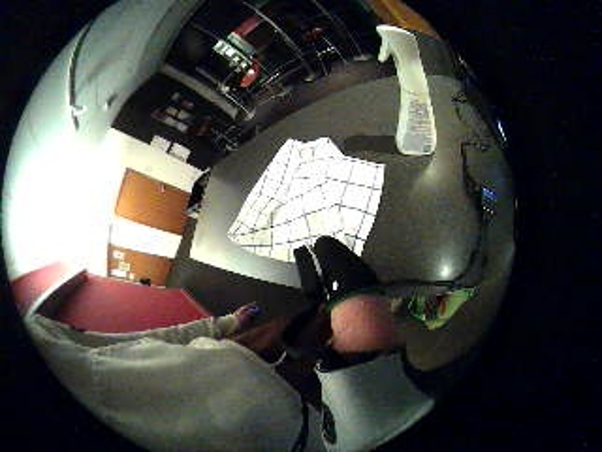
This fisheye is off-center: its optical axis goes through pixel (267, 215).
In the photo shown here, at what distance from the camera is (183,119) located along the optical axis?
3175 millimetres

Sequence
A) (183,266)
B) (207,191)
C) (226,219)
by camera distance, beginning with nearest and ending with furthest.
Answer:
(226,219), (207,191), (183,266)

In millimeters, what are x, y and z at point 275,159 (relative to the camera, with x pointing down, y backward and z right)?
(-187, -457, 28)

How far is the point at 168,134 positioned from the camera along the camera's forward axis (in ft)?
9.90

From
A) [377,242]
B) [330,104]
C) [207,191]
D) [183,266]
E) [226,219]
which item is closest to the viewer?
[377,242]

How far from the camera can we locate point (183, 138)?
10.826 ft

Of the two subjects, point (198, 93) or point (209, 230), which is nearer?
point (209, 230)

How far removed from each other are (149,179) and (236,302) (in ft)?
11.57

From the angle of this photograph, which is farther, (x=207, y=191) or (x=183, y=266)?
(x=183, y=266)

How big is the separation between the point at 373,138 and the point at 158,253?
15.321 ft

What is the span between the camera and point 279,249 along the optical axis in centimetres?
37.5

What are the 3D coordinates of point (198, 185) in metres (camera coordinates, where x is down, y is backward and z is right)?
(-0.402, -1.770, -0.893)

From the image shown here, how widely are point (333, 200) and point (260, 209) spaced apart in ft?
0.76

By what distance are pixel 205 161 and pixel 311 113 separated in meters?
4.06

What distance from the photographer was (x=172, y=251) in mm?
3635

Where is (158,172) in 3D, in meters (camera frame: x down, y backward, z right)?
(-1.124, -3.088, -2.758)

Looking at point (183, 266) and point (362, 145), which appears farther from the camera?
point (183, 266)

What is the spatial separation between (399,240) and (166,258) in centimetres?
472.0

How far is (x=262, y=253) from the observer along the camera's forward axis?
412 millimetres

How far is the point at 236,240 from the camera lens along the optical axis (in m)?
0.49

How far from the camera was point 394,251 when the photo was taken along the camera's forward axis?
206mm

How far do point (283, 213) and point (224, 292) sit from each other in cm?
183.2

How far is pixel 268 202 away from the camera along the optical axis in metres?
0.45
